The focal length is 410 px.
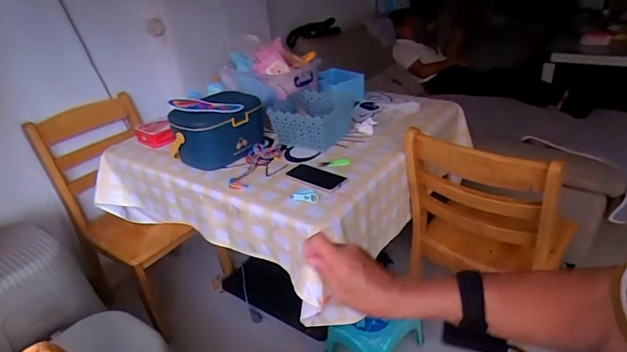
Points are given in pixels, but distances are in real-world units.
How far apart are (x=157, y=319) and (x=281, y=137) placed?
0.961 metres

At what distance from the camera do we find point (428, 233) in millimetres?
1491

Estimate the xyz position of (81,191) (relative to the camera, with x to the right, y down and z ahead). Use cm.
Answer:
(-93.7, 6.3, 166.8)

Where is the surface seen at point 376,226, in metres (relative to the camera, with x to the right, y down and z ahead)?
(0.183, 0.148, 1.196)

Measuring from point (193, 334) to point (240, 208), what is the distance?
0.989 m

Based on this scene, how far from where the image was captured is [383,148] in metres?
1.340

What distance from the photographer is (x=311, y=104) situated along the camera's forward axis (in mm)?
1485

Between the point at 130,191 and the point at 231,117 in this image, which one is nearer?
the point at 231,117

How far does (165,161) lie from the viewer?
4.305ft

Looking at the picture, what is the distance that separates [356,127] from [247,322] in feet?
3.095

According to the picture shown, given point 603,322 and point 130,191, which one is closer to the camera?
point 603,322

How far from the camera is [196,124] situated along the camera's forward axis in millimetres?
1192

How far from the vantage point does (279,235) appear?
1025 millimetres

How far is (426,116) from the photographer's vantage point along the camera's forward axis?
1585mm

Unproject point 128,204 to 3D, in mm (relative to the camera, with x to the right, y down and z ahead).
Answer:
(-644, 100, 1431)

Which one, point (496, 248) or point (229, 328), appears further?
point (229, 328)

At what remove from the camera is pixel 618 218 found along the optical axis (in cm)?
178.3

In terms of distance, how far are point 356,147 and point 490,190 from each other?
1.399ft

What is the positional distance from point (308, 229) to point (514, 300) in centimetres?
57.6

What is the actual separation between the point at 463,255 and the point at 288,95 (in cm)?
82.3

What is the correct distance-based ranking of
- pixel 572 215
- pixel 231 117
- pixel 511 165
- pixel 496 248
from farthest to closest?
pixel 572 215, pixel 496 248, pixel 231 117, pixel 511 165

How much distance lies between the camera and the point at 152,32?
1887mm

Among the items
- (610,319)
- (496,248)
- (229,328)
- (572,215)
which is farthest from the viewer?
(229,328)
